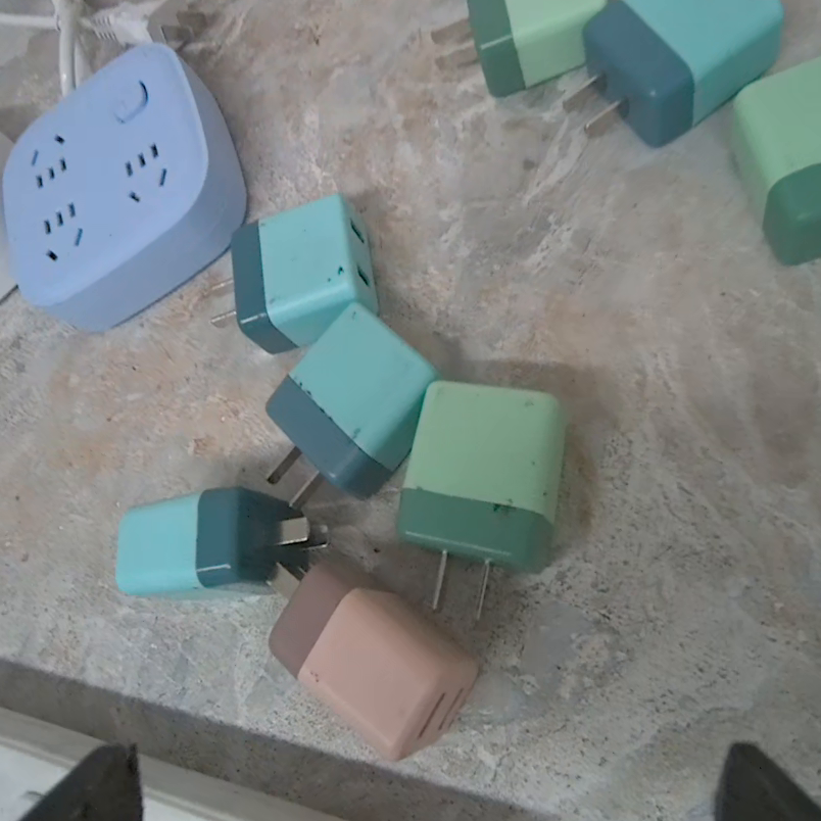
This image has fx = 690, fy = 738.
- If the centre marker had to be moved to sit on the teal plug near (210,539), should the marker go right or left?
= left
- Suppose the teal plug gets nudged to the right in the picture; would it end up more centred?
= yes
